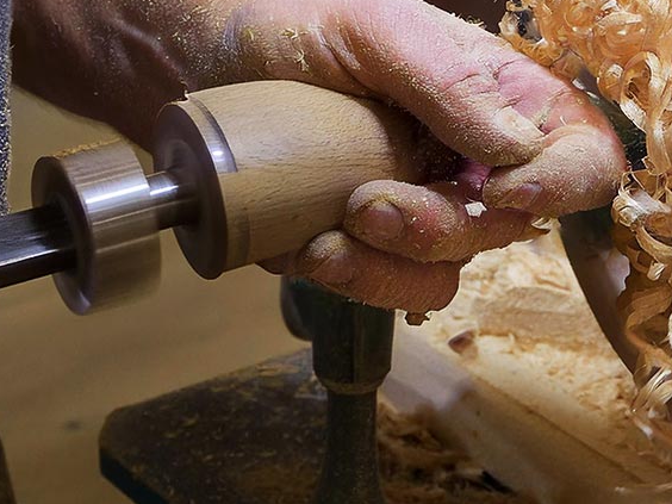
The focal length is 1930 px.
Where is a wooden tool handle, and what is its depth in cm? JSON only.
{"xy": [275, 165], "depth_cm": 70.3}
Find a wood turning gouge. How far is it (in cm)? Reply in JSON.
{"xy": [123, 213], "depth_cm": 67.9}
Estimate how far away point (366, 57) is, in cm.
75.4
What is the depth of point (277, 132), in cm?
71.0
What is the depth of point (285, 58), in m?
0.796
